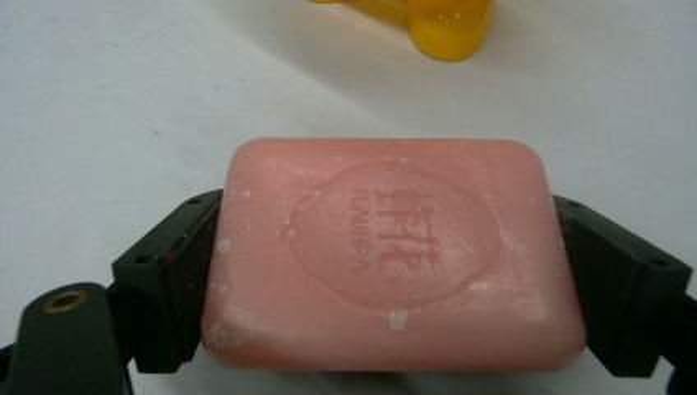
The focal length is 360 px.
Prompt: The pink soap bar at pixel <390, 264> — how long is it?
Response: 2.9 in

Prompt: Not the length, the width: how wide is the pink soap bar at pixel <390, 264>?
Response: 1.9 in

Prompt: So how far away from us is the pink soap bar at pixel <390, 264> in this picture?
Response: 2.8 in

